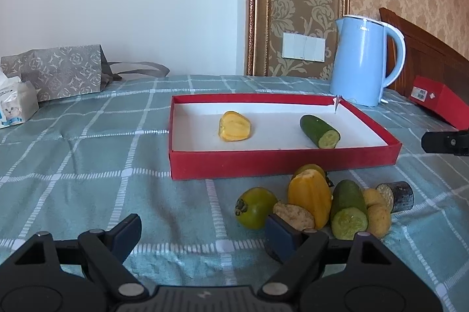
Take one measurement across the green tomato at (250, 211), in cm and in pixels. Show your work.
True size ≈ 3.3 cm
Opposite edges: (243, 225), (264, 188)
Apparent size = √((264 - 243)² + (225 - 188)²) = 43 px
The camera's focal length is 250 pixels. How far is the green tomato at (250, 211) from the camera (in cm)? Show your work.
Depth = focal length · true size / apparent size = 250 · 3.3 / 43 = 19.2 cm
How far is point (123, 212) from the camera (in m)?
0.206
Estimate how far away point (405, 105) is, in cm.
56.9
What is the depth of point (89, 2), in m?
0.650
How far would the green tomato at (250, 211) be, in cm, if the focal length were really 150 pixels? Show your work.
Depth = focal length · true size / apparent size = 150 · 3.3 / 43 = 11.5 cm
